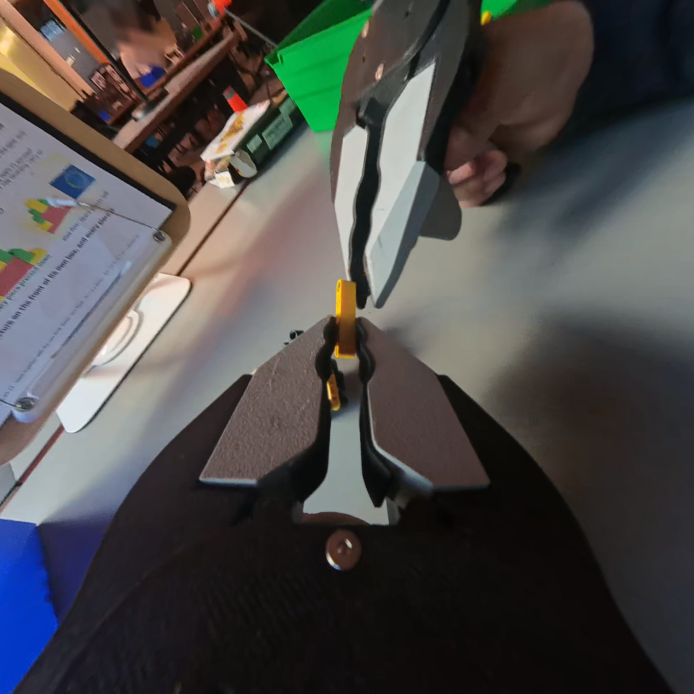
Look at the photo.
depth check: the grey table at 526,338 vs pixel 224,36, which is farther Answer: That's pixel 224,36.
the camera and pixel 669,399 more than 200 mm apart? Reply YES or NO. Answer: NO
Does pixel 603,509 sit beyond the 280 mm mark from the camera? Reply YES or NO. Answer: NO
Depth to the instruction sheet at 75,244, please. I need it in millimeters. Answer: 283 mm.
How far away from the viewer does the small yellow lego beam at 345,315 sit? I need it in millimeters. Answer: 136 mm or so.
depth of pixel 446,424
I need it in millimeters. Answer: I'd say 78 mm.
the depth at the green bin at 319,75? I need it in millimeters. Answer: Roughly 364 mm from the viewpoint.
